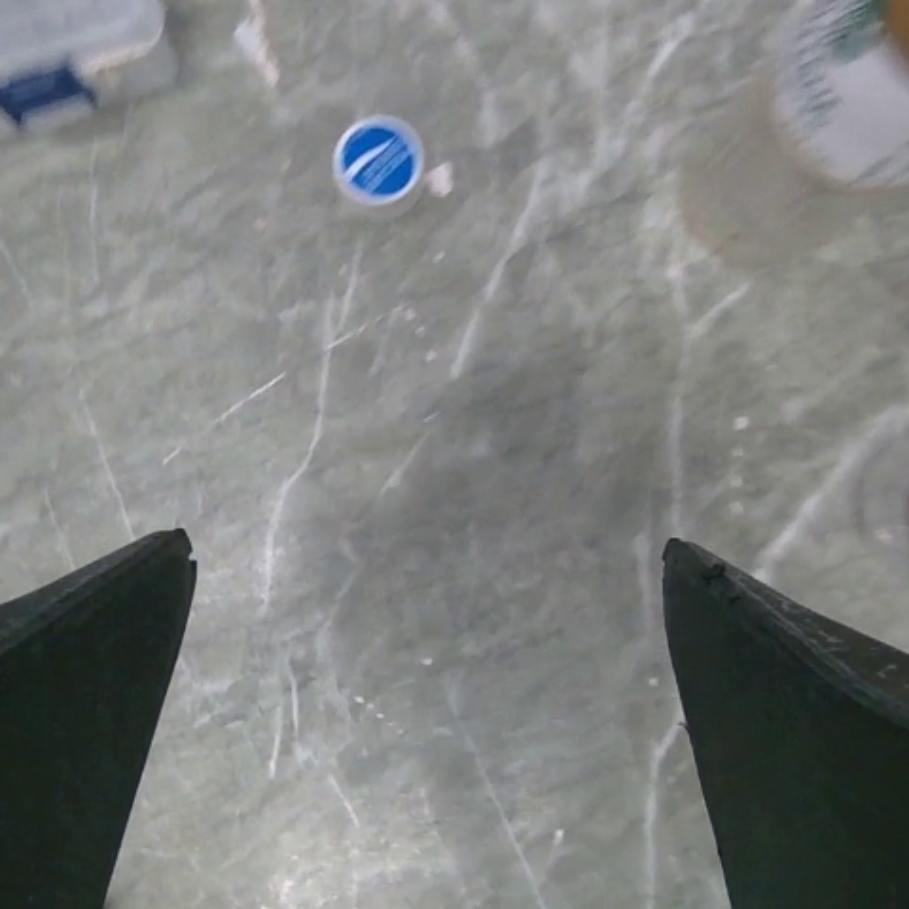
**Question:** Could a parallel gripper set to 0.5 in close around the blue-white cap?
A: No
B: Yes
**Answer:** A

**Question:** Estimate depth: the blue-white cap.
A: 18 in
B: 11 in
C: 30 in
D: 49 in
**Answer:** B

